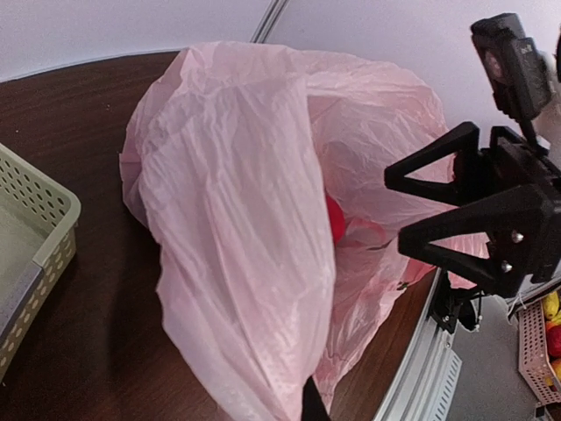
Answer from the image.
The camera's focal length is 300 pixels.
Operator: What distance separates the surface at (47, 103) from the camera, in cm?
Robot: It's roughly 30.8 cm from the lens.
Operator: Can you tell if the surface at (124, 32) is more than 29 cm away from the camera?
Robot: Yes.
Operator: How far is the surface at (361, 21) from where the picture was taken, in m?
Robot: It's roughly 0.574 m from the lens.
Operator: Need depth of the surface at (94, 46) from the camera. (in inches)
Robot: The depth is 15.6 in.
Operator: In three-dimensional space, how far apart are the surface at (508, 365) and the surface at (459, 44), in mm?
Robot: approx 713 mm
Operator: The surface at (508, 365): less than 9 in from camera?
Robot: No.
